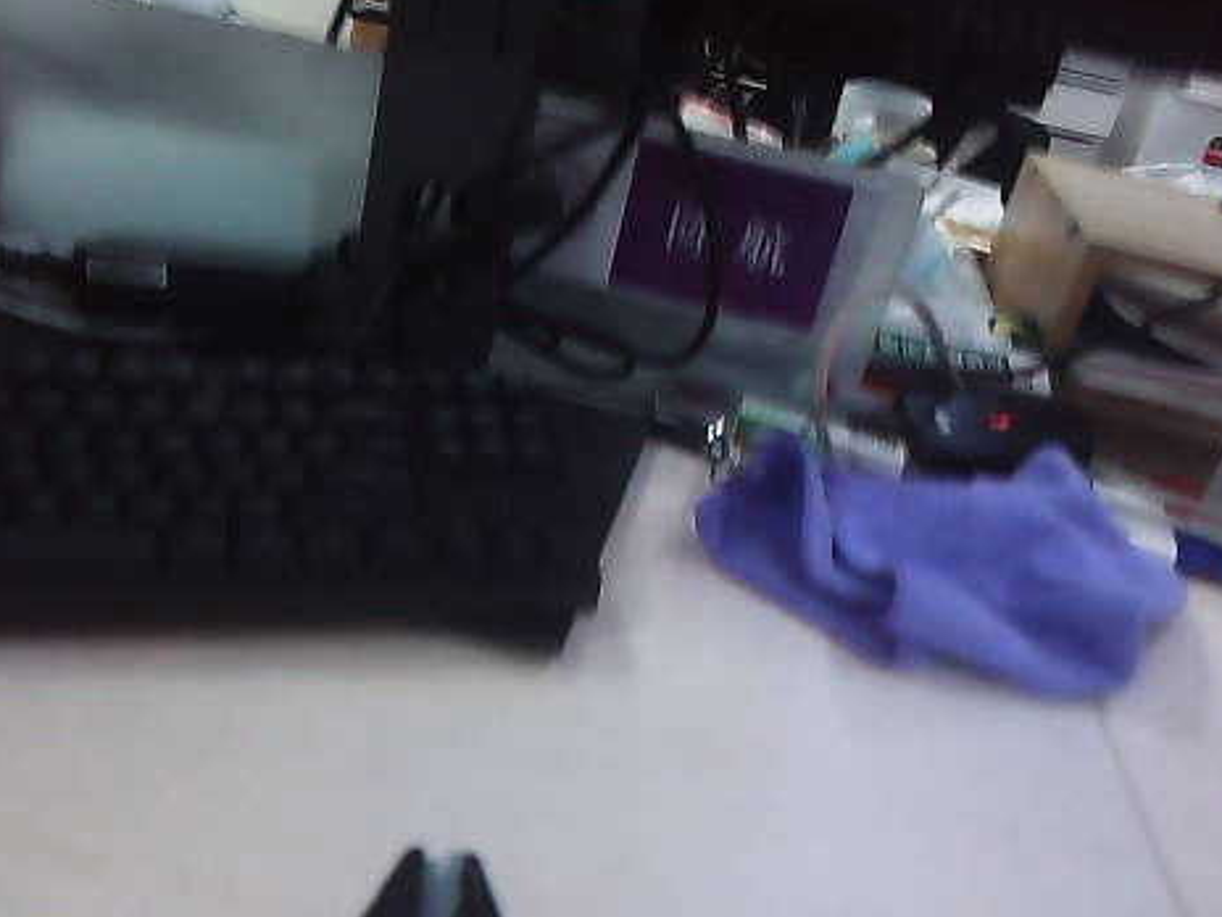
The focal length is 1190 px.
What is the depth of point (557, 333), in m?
0.621
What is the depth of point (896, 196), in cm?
59.6
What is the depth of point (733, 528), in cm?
55.4
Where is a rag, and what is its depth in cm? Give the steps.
Location: (925, 565)
Opposite edges: (701, 500), (1183, 601)
Span in pixels = sqrt((1183 - 701)^2 + (601 - 500)^2) = 492 px
Real span: about 22.7 cm
Distance = focal length * real span / span in pixels = 1190 * 22.7 / 492 = 54.9 cm
